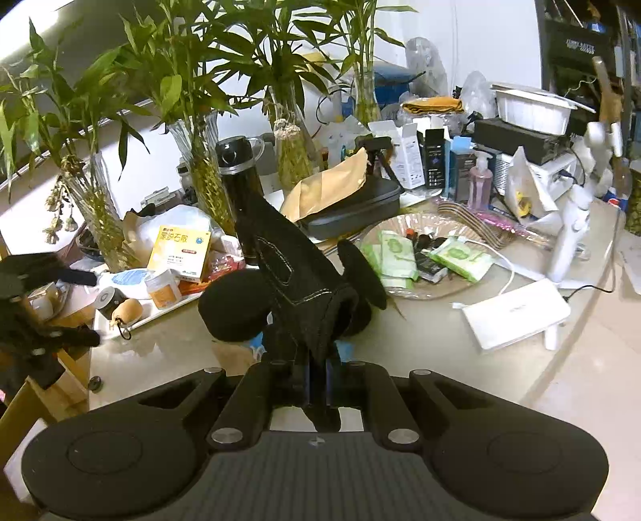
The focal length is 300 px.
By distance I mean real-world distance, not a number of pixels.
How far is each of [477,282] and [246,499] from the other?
48.4 centimetres

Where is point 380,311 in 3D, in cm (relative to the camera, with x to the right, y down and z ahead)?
(9.3, 4.9, 43.6)

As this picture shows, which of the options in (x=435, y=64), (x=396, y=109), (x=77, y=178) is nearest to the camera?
(x=77, y=178)

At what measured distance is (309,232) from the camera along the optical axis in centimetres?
57.5

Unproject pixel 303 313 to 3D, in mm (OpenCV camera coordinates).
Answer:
(-6, 14, 121)

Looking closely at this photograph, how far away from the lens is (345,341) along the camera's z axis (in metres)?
0.405

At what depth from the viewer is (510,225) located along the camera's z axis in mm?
501

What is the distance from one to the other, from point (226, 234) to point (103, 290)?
0.288 meters

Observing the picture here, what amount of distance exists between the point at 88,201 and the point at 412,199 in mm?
723

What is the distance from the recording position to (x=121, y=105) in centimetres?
42.2

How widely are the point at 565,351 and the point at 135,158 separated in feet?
4.308

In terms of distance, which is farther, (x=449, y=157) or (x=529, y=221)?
(x=449, y=157)

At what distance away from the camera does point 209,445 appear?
53 mm

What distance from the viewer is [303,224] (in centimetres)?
57.1

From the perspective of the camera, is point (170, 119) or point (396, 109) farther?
point (396, 109)

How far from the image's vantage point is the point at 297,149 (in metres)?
0.664

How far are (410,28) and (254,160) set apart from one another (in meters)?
1.332

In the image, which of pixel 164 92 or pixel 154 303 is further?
pixel 154 303

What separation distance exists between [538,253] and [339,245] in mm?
389

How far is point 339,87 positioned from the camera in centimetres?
105.8

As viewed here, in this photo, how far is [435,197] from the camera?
2.198 ft

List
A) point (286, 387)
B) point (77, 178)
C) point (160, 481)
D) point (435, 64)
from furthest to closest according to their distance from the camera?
point (435, 64)
point (77, 178)
point (286, 387)
point (160, 481)

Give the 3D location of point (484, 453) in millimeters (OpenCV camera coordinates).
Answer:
(34, 35, 46)
